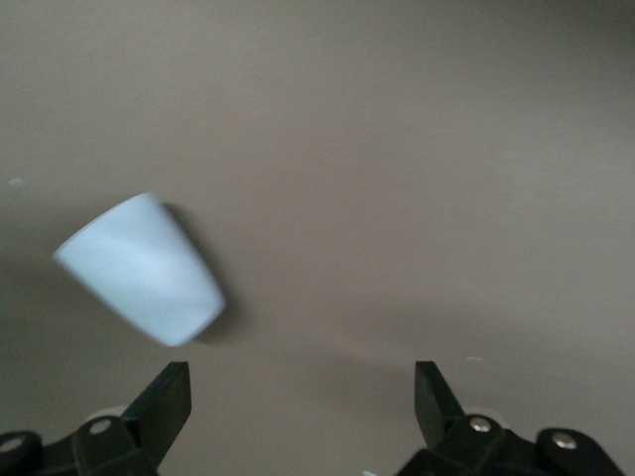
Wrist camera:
Input: I want to know how far point 63,334 is from the camera. [centimeters] Roughly is fine.
Output: 34
Input: What's the range from the camera to point 231,199? [centimeters] Roughly is fine.
Output: 33
Input: Find the cup and give the pixel.
Output: 142,270
